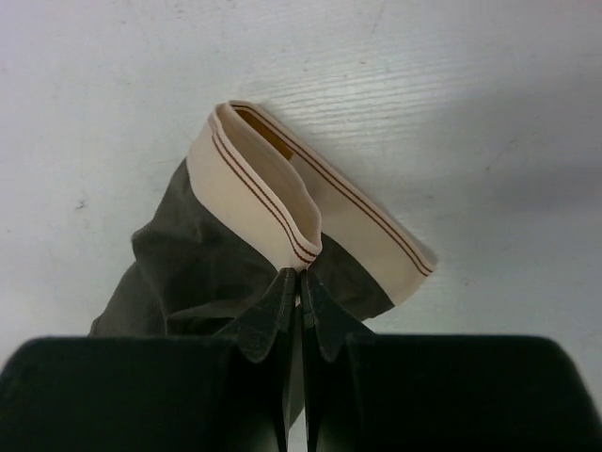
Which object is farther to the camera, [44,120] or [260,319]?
[44,120]

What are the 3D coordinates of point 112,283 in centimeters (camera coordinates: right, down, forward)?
(-16.5, 5.2, 32.6)

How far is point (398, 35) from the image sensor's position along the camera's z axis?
0.656 ft

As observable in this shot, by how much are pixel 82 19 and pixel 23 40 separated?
64 mm

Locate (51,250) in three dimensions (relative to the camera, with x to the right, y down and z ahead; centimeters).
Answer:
(-23.2, 2.4, 34.3)

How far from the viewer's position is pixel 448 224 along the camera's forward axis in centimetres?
21.7

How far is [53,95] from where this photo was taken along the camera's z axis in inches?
11.52

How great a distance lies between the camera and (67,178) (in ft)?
1.022

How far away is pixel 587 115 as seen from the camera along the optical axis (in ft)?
0.594

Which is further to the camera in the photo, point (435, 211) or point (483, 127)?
point (435, 211)

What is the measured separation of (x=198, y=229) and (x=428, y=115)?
0.552ft

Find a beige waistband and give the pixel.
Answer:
(274, 198)

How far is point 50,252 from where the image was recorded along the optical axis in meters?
0.343

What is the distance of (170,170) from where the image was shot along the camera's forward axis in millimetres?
273

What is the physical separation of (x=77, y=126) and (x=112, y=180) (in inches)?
1.99

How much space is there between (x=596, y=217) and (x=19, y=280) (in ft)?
1.566

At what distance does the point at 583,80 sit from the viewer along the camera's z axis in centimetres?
17.8

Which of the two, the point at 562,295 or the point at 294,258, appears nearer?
the point at 294,258
